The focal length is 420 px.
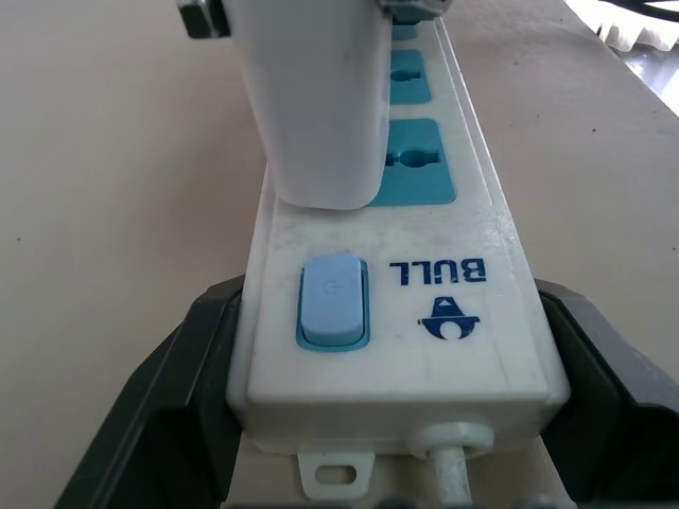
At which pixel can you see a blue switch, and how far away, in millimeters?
(333,301), 74 millimeters

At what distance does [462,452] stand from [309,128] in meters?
0.06

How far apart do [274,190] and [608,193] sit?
4.46 inches

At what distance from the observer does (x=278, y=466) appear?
0.09 meters

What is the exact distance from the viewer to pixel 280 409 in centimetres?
6.9

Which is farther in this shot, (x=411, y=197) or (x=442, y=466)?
(x=411, y=197)

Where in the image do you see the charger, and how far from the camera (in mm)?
(318, 97), 67 mm

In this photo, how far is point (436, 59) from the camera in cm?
13.6

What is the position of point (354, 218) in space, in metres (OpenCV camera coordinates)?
(0.003, -0.008, 0.091)

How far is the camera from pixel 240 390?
0.07 metres

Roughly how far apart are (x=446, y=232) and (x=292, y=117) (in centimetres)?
3.9

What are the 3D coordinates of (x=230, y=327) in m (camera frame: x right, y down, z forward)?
(-0.020, 0.013, 0.077)

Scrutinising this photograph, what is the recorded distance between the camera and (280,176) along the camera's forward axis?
86 mm

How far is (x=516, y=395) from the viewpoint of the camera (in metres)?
0.07

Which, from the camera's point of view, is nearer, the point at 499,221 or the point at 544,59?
the point at 499,221

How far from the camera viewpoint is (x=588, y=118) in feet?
0.55

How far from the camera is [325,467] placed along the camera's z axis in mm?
86

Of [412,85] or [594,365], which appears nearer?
[594,365]

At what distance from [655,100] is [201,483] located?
214mm
